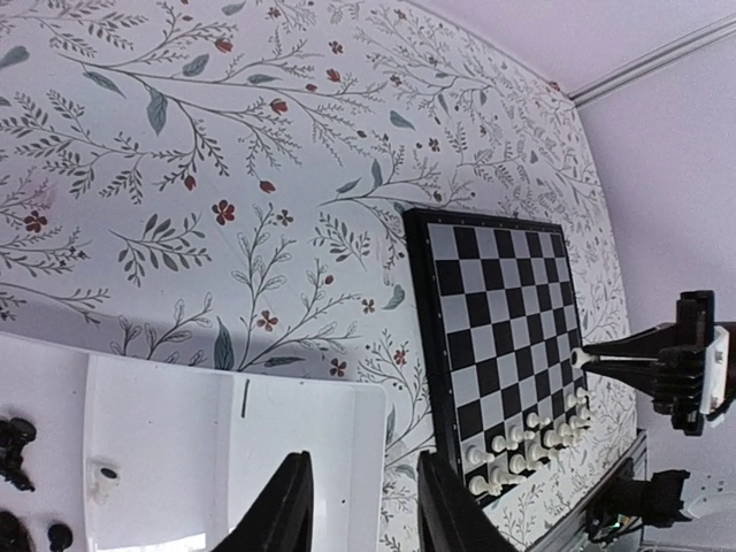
| point [142, 483] depth (from camera) (centimeters) | 18.3 |
| point [254, 128] depth (from camera) (centimeters) | 27.8 |
| point [488, 334] depth (from camera) (centimeters) | 35.3 |
| point [561, 530] depth (from camera) (centimeters) | 40.2 |
| point [376, 420] depth (from camera) (centimeters) | 25.1 |
| point [234, 263] depth (from camera) (centimeters) | 25.0 |
| camera range to point [368, 236] (centimeters) | 31.7 |
| point [234, 263] / point [561, 530] distance (centimeters) | 52.2 |
